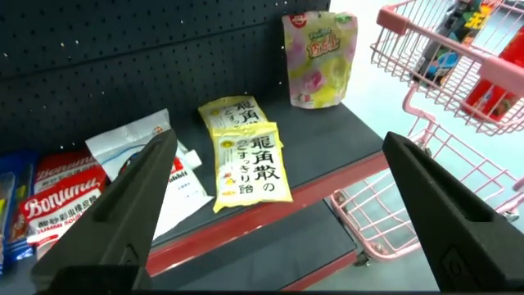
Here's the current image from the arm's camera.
- Assuming identical actual sizes, which would cover fewer pixels: the yellow candy packet at (250, 171) or the cart?
- the cart
- Reading this image like a line of Arabic text, which would you reach first, the cart or the yellow candy packet at (250, 171)?
- the cart
- If the cart slid into the yellow candy packet at (250, 171), which way would the yellow candy packet at (250, 171) get knocked from the camera's view, right or left?
- left
- Compared with the cart, does the yellow candy packet at (250, 171) need the focus ring turned more toward minimum focus?
- yes
